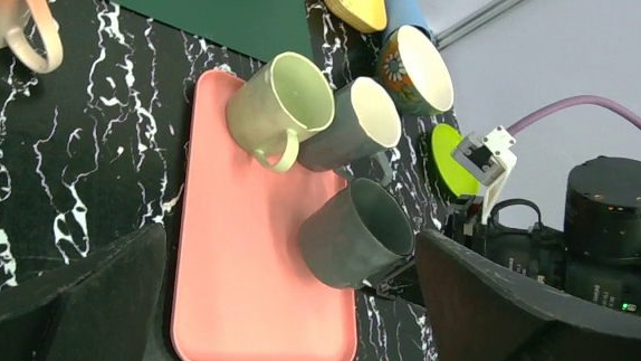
the dark grey mug at (x=357, y=237) measured width (inches): 4.4
